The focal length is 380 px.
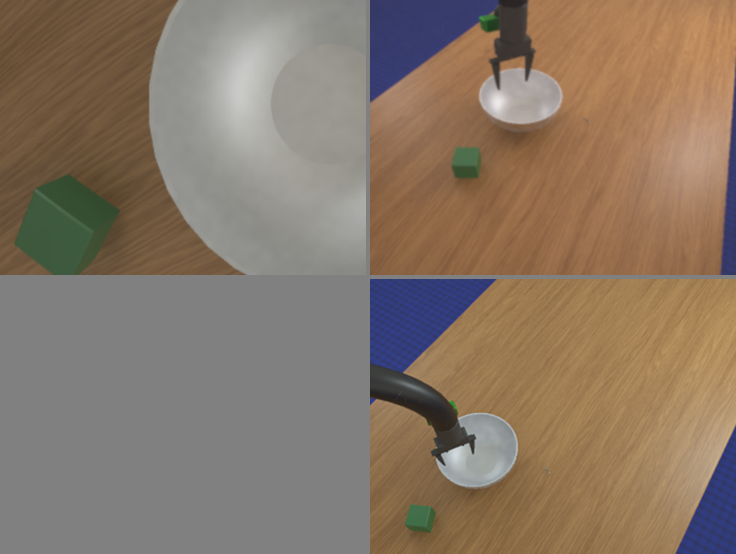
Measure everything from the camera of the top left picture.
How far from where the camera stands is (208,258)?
0.27 metres

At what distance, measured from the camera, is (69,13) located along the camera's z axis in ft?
0.89

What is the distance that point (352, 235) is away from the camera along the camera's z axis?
0.21 m

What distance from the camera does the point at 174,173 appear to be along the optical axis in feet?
0.64

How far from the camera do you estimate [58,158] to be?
28.7cm

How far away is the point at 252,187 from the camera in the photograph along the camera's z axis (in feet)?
0.77

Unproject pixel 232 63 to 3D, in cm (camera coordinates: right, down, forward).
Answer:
(3.0, -4.6, 23.2)

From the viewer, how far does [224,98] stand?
23.5 centimetres

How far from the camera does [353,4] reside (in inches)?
8.39

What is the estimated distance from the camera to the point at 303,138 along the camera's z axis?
0.793 feet
